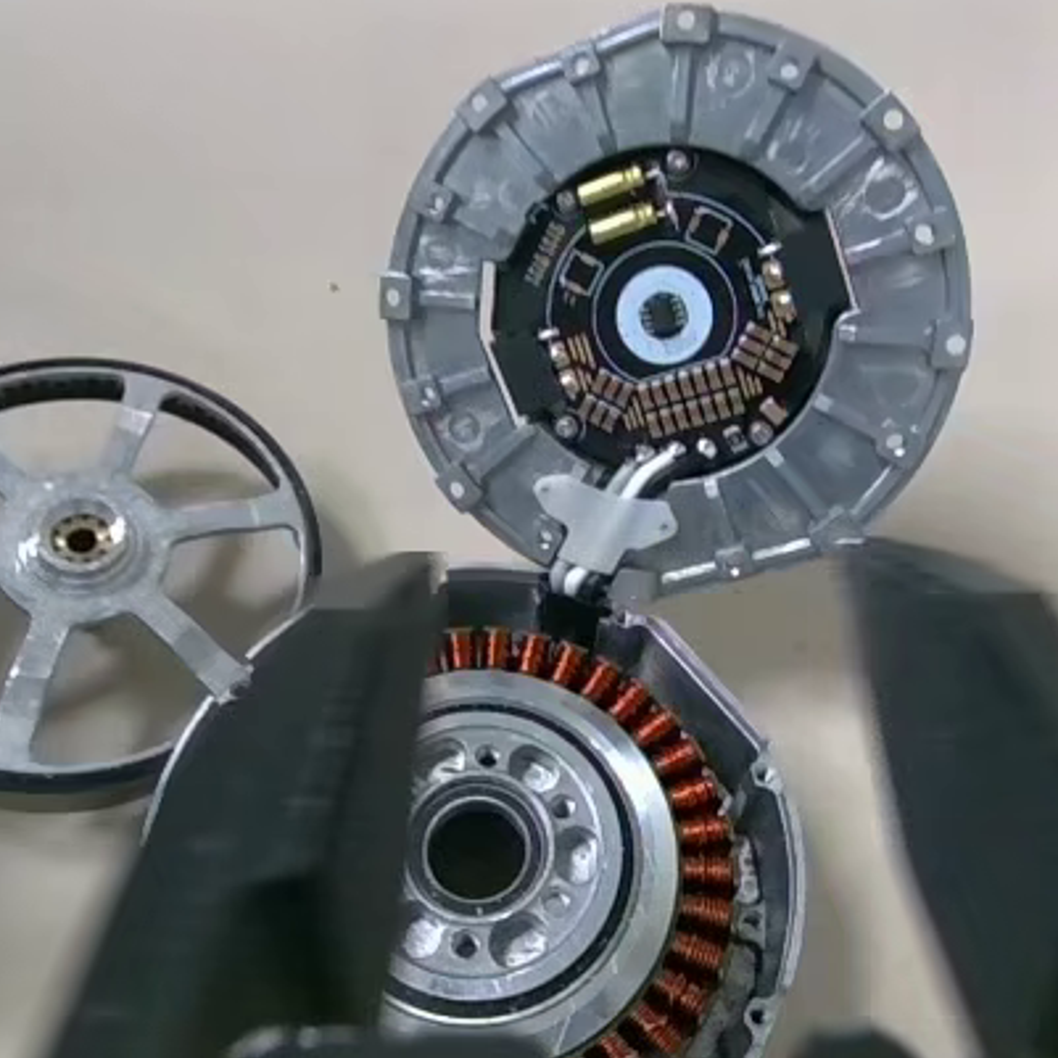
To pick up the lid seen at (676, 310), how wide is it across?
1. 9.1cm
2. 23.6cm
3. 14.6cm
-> 1
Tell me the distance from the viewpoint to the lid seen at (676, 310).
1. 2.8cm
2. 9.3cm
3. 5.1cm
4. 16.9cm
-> 4
